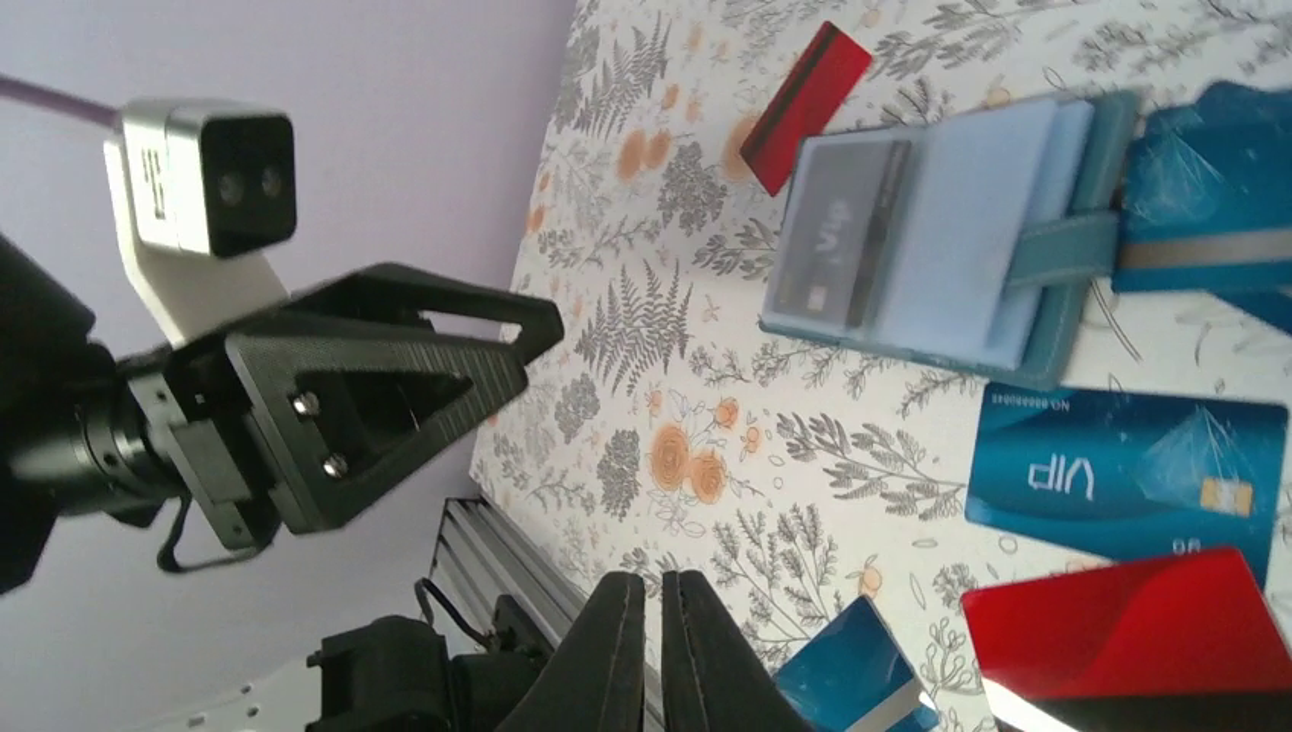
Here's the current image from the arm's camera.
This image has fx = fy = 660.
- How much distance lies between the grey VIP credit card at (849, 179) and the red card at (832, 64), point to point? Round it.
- They're about 8 centimeters apart.
